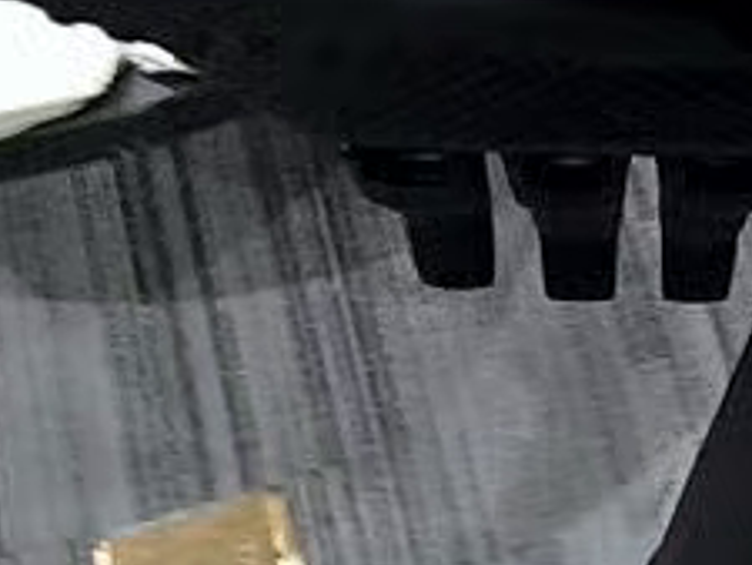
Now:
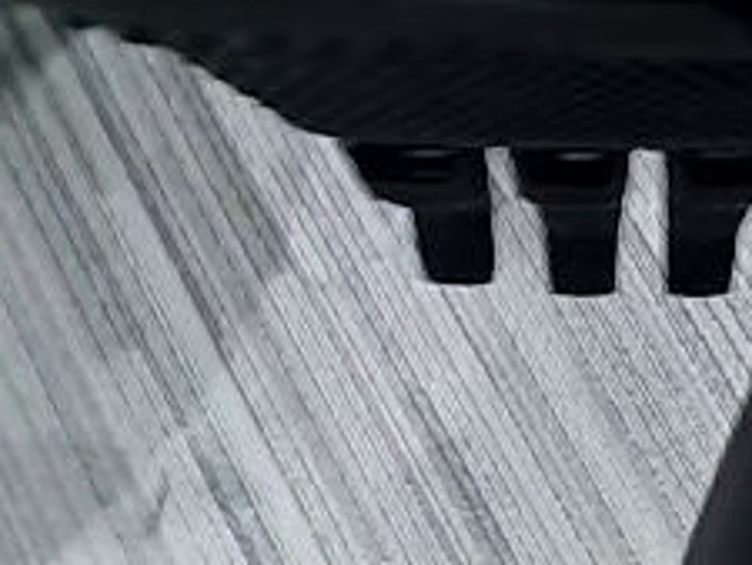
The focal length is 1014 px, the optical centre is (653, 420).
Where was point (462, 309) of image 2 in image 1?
out of view
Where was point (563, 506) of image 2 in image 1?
out of view
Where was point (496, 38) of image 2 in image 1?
on the gripper
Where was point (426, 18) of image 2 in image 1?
on the gripper
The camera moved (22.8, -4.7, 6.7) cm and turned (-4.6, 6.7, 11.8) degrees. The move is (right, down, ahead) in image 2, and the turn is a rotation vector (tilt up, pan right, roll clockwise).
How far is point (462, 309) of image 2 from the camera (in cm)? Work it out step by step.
Match in image 1: out of view, so can't triangulate
Depth ≈ 65.7 cm
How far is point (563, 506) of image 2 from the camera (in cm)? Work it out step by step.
Match in image 1: out of view, so can't triangulate
Depth ≈ 63.1 cm
